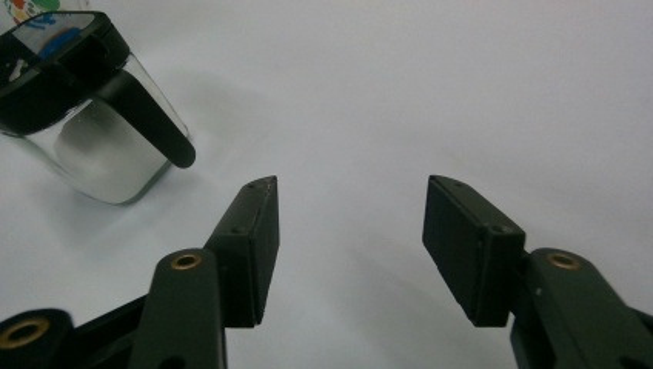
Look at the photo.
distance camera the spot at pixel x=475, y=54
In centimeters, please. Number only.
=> 22.6
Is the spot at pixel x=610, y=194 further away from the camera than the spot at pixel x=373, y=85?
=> no
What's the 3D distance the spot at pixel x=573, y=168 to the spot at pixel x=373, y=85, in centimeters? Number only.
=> 12.7
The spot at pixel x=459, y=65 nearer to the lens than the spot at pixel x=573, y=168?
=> no
